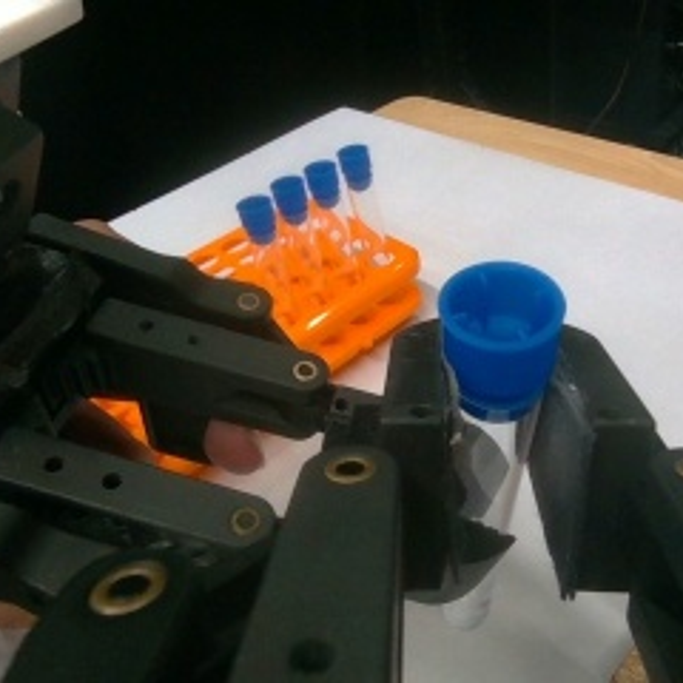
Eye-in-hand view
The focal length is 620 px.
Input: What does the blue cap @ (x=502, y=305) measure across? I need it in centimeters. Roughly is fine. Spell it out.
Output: one centimetre
